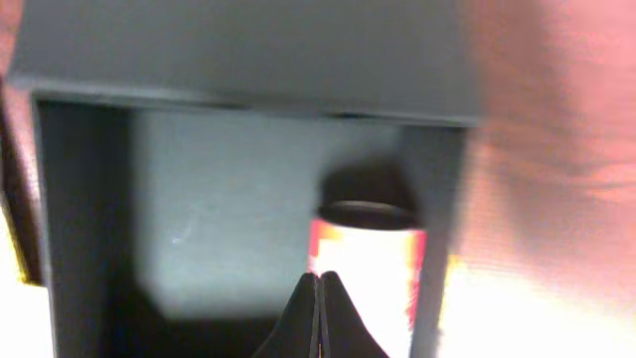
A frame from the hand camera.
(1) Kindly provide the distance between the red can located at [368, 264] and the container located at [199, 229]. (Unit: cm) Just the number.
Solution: 11.4
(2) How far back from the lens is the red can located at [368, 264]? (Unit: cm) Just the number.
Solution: 17.8
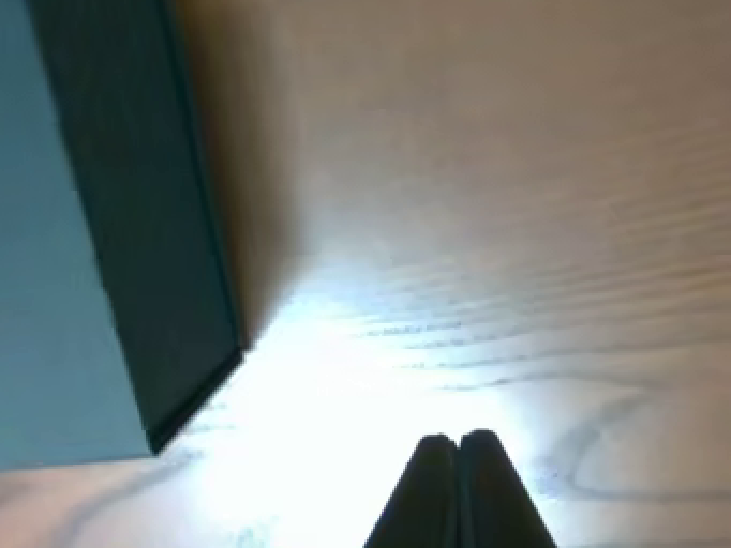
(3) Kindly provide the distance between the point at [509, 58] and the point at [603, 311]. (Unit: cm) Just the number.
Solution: 10.4
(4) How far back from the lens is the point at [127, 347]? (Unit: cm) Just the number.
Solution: 21.9
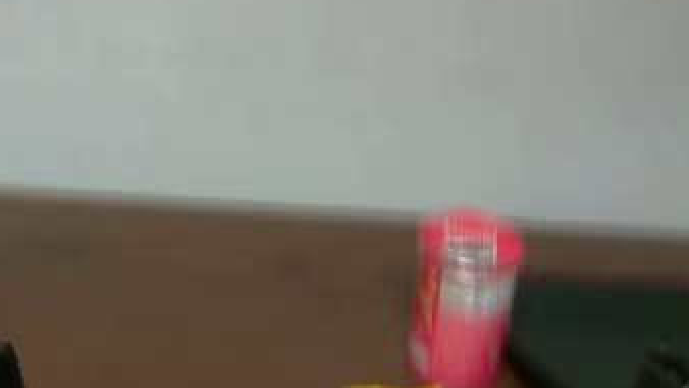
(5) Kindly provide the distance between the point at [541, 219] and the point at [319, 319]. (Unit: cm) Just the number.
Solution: 29.1
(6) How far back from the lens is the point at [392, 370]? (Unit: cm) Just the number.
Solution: 47.6
